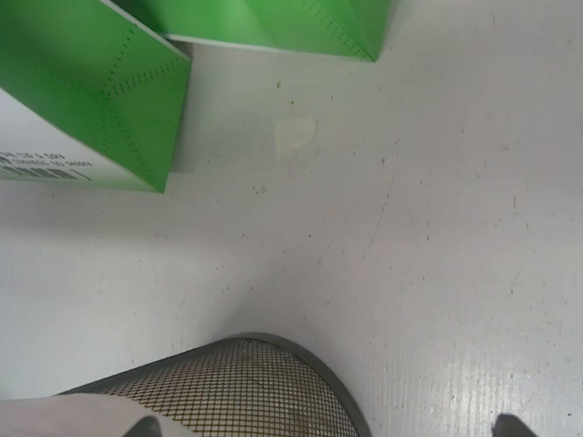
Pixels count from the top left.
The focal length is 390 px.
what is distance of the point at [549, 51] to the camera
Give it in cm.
21.6 centimeters
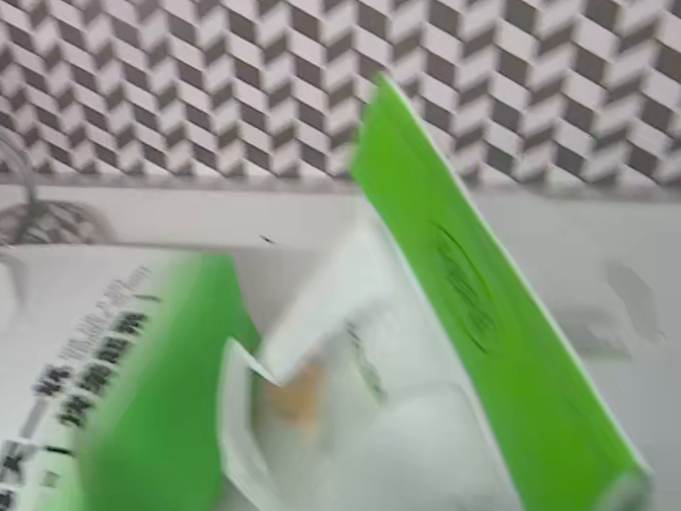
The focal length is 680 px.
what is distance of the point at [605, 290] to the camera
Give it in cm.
52.6 centimeters
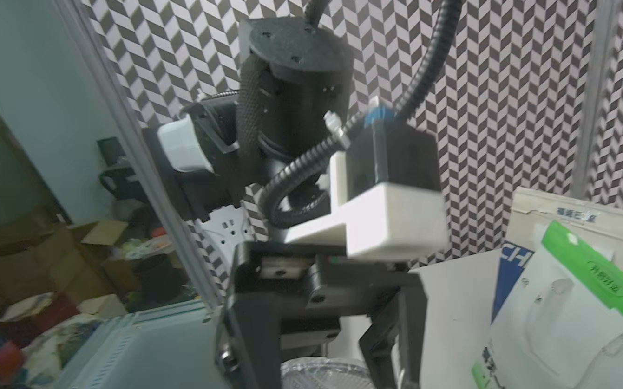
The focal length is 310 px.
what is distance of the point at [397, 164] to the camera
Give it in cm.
9.6 centimeters
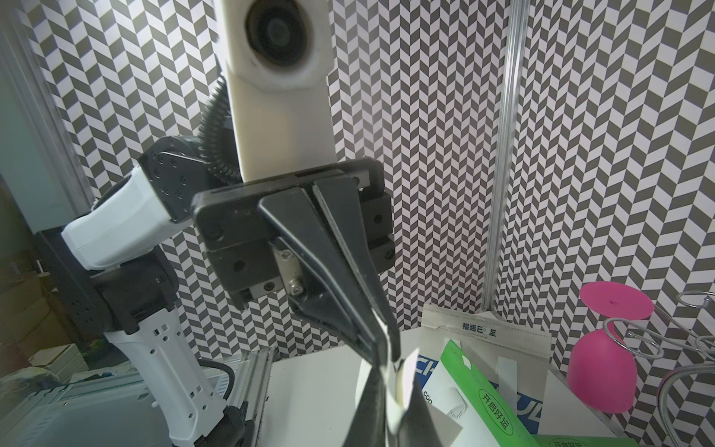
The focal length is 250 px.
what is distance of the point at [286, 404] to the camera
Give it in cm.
58.0 centimeters
